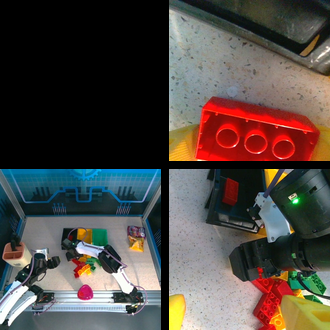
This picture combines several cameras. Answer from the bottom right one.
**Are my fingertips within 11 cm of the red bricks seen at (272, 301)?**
No

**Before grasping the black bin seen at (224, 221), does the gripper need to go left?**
Yes

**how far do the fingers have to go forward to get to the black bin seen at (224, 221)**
About 208 mm

